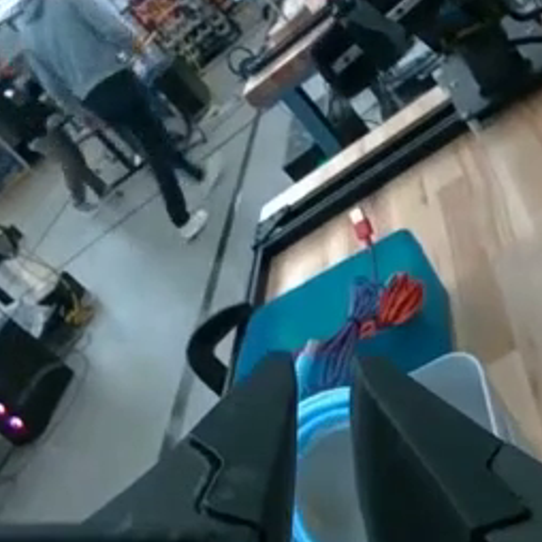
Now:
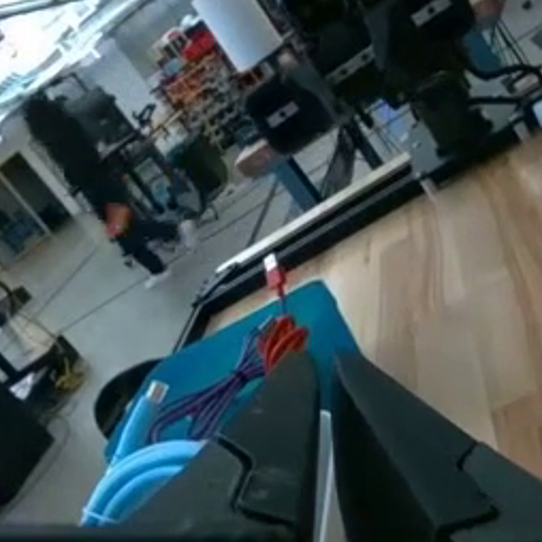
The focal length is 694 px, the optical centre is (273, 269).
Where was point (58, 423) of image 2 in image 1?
[76, 357]
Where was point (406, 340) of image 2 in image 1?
[486, 275]
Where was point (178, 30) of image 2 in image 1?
out of view
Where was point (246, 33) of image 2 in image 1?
out of view
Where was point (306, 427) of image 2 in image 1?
on the gripper
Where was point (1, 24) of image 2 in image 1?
out of view
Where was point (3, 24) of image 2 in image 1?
out of view
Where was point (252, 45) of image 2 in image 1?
out of view
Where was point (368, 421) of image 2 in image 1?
on the gripper
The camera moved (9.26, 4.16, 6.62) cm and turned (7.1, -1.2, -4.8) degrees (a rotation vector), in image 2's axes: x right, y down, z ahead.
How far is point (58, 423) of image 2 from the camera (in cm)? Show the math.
Match in image 1: (76, 357)
Lens distortion: small
Corrected for the turn = (76, 357) rotated by (-7.1, 1.2, 4.8) degrees = (77, 429)
Shift in x = 77 - 58 = 19 px
Pixels from centre = 77 - 273 = -196 px
Depth = (focal length * move right - pixels from centre * move ahead) / shift = (694 * 9.26 - (-196) * 6.62) / 19 = (6426.44 - (-1297.52)) / 19 = 7723.96 / 19 = 406.5 cm
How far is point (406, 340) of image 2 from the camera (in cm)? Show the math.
Match in image 1: (486, 275)
Lens distortion: small
Corrected for the turn = (486, 275) rotated by (-7.1, 1.2, 4.8) degrees = (499, 381)
Shift in x = 499 - 406 = 93 px
Pixels from centre = 499 - 273 = 226 px
Depth = (focal length * move right - pixels from centre * move ahead) / shift = (694 * 9.26 - 226 * 6.62) / 93 = (6426.44 - 1496.12) / 93 = 4930.32 / 93 = 53.0 cm
